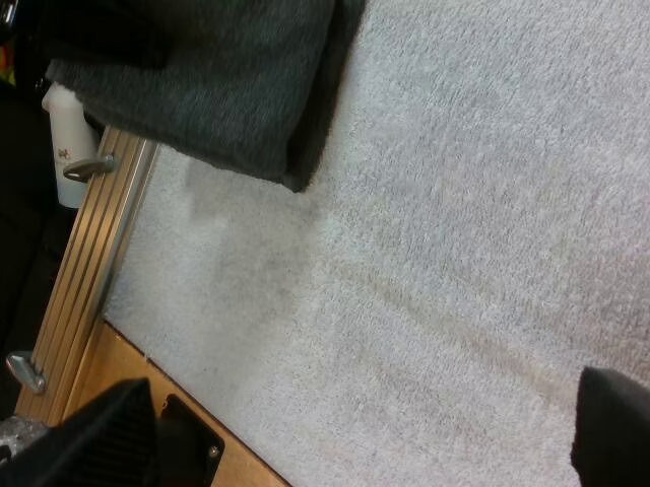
1. The folded towel at (204, 82) is how far from the camera? A rough figure will do.
0.41 meters or so.
2. What depth does the camera see the metal rail at (96, 264) at? A rough figure will do.
It's 0.67 meters away.
3. Am I right that the spot at (468, 203) is closer to the camera than the spot at (41, 402), or not?
Yes
4. Would you say the spot at (324, 33) is behind the spot at (163, 298), depth-wise, from the camera's view?
No
5. Please estimate how far the spot at (412, 275) lies from the metal rail at (96, 264). A rough figure will do.
It's about 0.41 meters.
